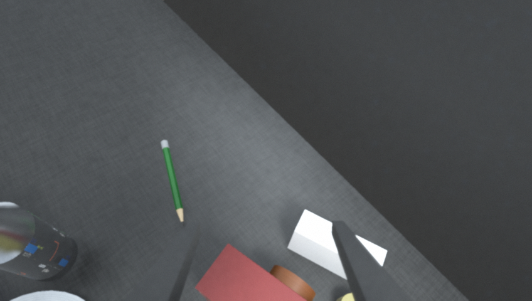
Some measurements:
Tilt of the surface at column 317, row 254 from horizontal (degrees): 90 deg
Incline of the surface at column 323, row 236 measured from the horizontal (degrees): 0 deg
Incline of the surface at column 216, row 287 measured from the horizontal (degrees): 0 deg
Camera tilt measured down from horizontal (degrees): 59 deg
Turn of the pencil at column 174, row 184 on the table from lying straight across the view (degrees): 71 deg
